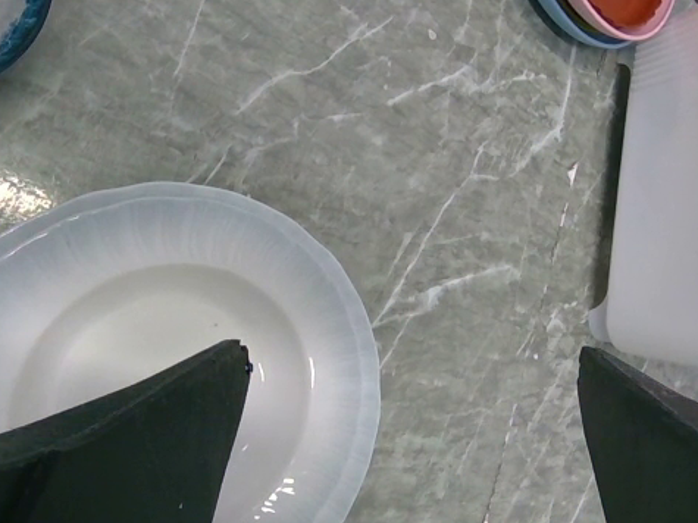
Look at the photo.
the white plate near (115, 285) left-right offset relative to the gripper:
left: 0.132 metres
the small blue-patterned bowl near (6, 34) side relative to gripper (left/right):
left
jaw tips to the white plate forward along the approach axis:
0.074 metres
the small blue-patterned bowl approach-axis distance ahead of gripper:
0.120 metres
